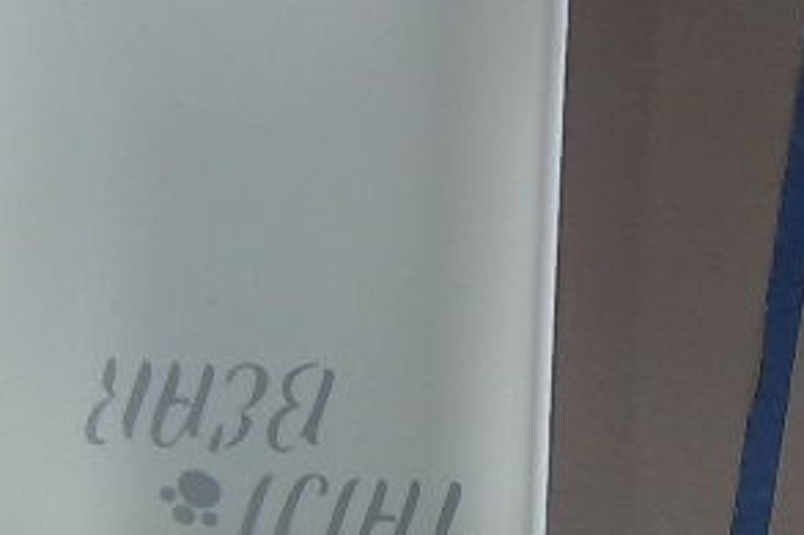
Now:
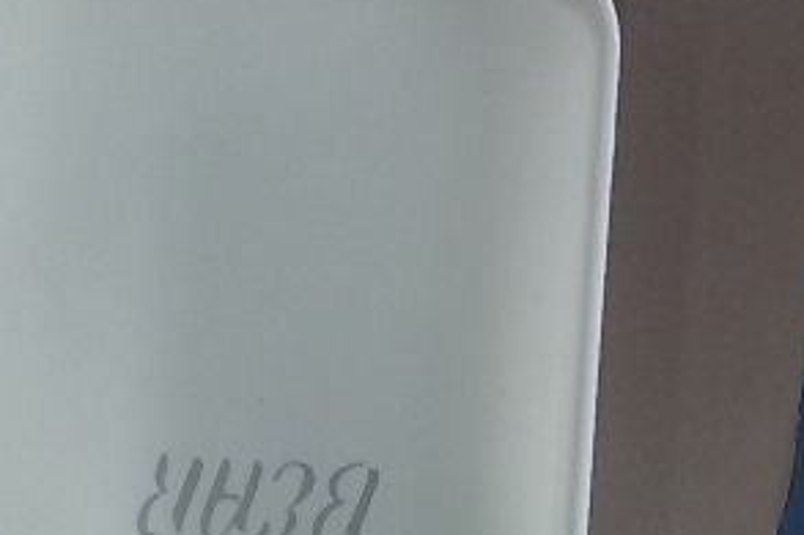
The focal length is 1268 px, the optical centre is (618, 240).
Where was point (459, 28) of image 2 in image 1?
out of view
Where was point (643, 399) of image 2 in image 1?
[604, 291]
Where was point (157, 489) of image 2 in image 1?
[106, 395]
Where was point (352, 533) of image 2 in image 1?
[308, 436]
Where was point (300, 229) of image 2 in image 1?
[244, 121]
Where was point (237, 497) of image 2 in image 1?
[188, 402]
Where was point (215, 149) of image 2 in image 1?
[153, 39]
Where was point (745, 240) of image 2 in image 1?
[706, 123]
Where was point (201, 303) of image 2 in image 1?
[144, 200]
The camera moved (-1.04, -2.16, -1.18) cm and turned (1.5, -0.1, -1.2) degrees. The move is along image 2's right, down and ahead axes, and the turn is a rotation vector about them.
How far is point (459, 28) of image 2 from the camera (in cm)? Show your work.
In image 1: out of view, so can't triangulate
Depth ≈ 33.9 cm
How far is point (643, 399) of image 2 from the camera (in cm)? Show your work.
In image 1: (604, 291)
Lens distortion: small
Without the rotation = (604, 291) rotated by (-1.5, 0.1, 1.2) degrees = (605, 324)
Parallax in y = 324 − 399 = -75 px
Pixels from centre = 324 − 240 = 84 px
Depth = (focal length × move down − pixels from centre × move ahead) ÷ parallax = (1268 × (-2.16) − 84 × (-1.18)) ÷ (-75) = (-2738.88 − (-99.12)) ÷ (-75) = -2639.76 ÷ (-75) = 35.2 cm
